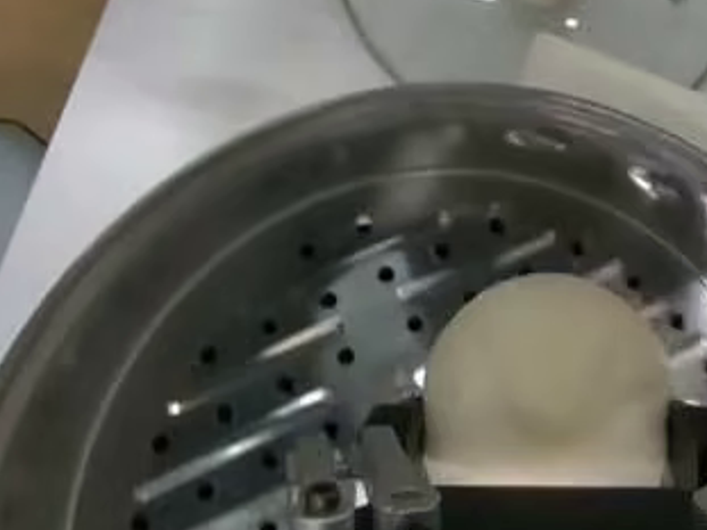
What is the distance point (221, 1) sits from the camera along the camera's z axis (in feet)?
1.62

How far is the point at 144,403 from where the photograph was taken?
0.30 meters

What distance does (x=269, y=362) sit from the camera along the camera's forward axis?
0.987 feet

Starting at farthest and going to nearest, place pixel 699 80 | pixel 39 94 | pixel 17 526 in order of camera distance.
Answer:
pixel 39 94, pixel 699 80, pixel 17 526

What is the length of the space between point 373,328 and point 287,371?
0.120 feet

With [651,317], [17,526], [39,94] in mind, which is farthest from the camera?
[39,94]

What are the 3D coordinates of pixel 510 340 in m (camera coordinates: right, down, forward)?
(0.048, 0.023, 0.227)

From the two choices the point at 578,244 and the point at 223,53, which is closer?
the point at 578,244

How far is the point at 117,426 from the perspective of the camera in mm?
296

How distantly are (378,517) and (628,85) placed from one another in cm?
18.6

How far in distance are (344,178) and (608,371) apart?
0.13 metres

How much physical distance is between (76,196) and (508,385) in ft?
1.10

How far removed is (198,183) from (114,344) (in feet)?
0.25

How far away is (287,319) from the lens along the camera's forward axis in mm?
304

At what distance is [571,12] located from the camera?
473mm

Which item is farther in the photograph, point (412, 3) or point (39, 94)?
point (39, 94)

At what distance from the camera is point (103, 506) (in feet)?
0.96

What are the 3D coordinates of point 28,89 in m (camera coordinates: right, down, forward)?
(-0.496, -0.275, 1.276)

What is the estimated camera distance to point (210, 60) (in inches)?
19.17

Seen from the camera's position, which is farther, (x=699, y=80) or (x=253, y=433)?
(x=699, y=80)

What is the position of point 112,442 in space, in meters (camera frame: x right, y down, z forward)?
(-0.085, 0.064, 0.295)

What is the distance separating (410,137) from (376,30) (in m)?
0.23

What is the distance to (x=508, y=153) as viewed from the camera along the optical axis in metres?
0.28
